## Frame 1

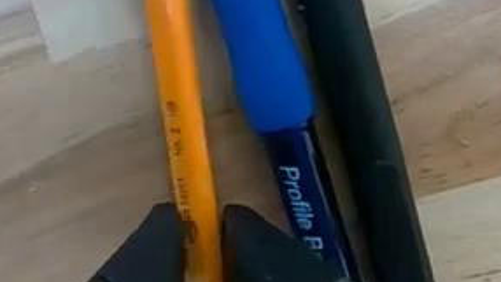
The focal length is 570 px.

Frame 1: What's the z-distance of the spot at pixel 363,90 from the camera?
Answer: Roughly 3.8 in from the viewpoint.
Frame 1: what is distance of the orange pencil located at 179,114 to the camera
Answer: Somewhere near 3.6 in.
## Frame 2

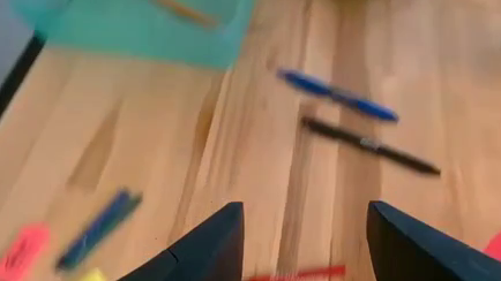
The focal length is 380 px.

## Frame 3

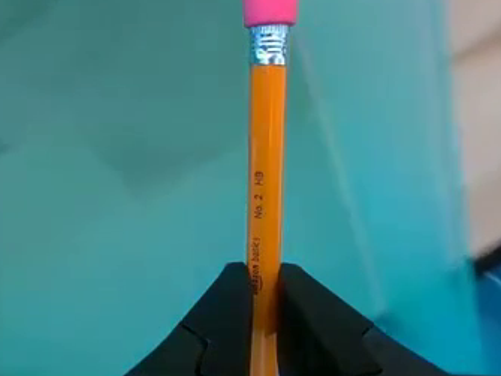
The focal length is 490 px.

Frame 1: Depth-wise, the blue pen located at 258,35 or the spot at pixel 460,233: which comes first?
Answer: I'd say the blue pen located at 258,35.
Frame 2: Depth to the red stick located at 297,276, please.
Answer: I'd estimate 12.3 in.
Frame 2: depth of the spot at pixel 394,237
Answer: Somewhere near 3.3 in.
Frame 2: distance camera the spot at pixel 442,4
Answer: The spot at pixel 442,4 sits about 18.9 in away.
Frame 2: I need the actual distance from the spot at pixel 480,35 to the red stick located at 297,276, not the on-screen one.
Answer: Roughly 14.8 in in a straight line.
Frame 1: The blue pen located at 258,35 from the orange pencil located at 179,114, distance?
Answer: ~0.7 in
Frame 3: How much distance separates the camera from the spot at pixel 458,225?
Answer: 9.8 in.
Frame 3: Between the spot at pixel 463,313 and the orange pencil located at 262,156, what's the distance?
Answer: Estimated: 9.9 in.
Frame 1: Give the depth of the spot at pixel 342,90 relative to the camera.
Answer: 3.8 in from the camera.
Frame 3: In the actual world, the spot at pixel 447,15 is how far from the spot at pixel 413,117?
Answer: Approximately 1.6 in.
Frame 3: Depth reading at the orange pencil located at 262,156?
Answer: Depth: 3.6 in.
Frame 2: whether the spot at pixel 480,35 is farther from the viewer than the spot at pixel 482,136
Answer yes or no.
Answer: Yes.
